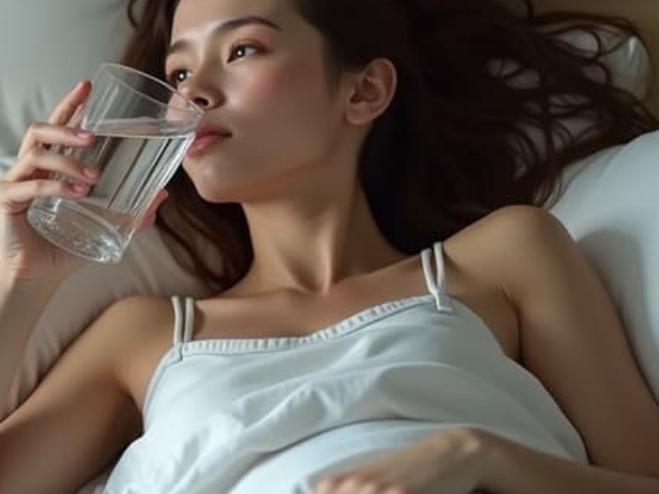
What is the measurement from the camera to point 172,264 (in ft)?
6.21

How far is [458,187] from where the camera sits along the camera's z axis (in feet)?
6.45

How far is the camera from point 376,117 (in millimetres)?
1846

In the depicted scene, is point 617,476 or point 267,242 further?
point 267,242

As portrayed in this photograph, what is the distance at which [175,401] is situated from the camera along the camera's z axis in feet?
5.17

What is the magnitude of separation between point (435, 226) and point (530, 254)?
0.27 meters

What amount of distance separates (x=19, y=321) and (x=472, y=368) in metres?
0.48

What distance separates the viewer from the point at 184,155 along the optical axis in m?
1.51

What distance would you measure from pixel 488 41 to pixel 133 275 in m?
0.58

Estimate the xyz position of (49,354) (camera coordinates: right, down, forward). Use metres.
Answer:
(-0.33, 0.13, 1.76)

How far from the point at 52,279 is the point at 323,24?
0.44 m

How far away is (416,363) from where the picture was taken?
1.52 m

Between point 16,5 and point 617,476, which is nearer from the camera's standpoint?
point 617,476

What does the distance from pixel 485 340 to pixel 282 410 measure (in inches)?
10.3

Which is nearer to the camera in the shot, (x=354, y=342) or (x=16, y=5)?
(x=354, y=342)

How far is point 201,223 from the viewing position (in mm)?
1920

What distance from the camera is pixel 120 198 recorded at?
57.9 inches

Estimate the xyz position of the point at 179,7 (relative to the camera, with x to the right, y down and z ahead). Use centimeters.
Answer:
(-18, -28, 176)

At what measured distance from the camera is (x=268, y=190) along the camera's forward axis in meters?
1.74

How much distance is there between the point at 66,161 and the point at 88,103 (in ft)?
0.20

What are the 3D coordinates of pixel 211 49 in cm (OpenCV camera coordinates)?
(-13, -22, 168)
